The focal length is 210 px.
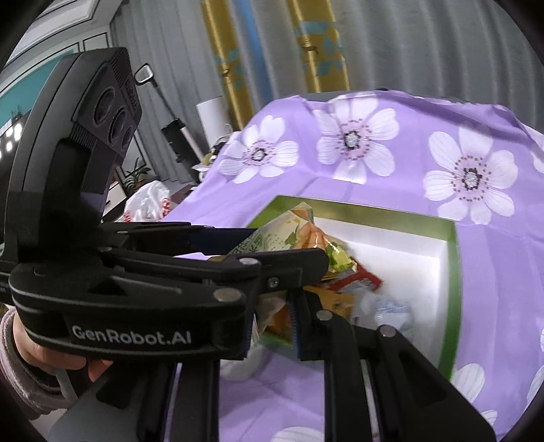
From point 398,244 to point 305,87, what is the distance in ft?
2.998

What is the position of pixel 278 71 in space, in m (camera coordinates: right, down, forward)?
(0.027, -0.718, 0.806)

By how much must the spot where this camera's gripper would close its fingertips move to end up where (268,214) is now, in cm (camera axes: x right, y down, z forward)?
(-0.9, -4.9, 18.7)

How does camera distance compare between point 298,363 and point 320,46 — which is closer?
point 298,363

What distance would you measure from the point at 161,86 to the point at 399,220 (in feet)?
6.032

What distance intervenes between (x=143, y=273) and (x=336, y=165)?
1.642 ft

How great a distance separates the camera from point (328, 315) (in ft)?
0.254

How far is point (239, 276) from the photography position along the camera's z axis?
0.067 meters

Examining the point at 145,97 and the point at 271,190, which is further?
the point at 145,97

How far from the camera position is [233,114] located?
1097 mm

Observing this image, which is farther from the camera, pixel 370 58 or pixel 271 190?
pixel 370 58

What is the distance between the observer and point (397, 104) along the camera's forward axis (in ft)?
1.138

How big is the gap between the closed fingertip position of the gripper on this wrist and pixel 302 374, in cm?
13.1

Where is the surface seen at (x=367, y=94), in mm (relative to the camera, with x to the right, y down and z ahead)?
(217, -295, 382)

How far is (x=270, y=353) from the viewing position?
199 millimetres

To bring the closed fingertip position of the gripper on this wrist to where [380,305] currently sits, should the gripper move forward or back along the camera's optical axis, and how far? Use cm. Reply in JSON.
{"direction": "forward", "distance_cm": 3.5}

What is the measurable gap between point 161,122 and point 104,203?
1930mm

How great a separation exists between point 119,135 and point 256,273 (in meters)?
0.103

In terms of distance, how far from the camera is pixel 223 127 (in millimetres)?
1046

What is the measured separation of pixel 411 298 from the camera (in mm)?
202

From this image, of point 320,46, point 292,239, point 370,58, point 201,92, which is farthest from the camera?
point 201,92

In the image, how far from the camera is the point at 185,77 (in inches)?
43.13

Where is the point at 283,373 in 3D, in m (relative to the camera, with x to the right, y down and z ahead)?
(0.010, 0.159, 0.177)

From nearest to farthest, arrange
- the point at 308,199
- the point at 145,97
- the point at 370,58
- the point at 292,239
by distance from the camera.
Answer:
the point at 292,239 < the point at 308,199 < the point at 370,58 < the point at 145,97

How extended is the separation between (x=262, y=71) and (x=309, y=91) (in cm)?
25.7

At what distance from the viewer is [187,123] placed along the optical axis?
54.14 inches

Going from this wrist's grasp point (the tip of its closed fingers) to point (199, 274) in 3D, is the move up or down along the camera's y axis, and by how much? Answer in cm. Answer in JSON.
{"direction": "up", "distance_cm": 1.9}
